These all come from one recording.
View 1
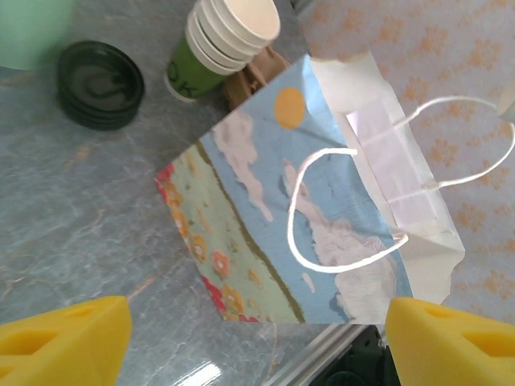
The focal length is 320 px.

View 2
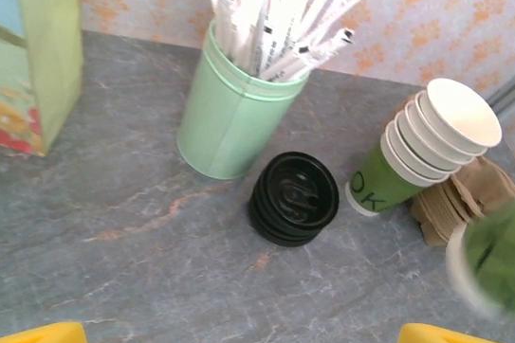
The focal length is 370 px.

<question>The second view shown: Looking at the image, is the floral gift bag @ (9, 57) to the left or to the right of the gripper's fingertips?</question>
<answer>left</answer>
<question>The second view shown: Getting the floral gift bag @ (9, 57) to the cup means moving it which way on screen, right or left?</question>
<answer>right</answer>
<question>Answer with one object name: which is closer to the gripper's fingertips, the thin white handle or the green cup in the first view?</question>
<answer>the thin white handle</answer>
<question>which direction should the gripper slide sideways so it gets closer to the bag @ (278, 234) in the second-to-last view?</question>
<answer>right</answer>
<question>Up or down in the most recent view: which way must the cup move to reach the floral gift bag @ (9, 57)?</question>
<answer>up</answer>
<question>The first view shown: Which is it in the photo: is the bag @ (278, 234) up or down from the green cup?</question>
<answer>down</answer>
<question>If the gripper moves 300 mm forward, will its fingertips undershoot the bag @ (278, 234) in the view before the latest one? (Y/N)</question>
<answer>N</answer>
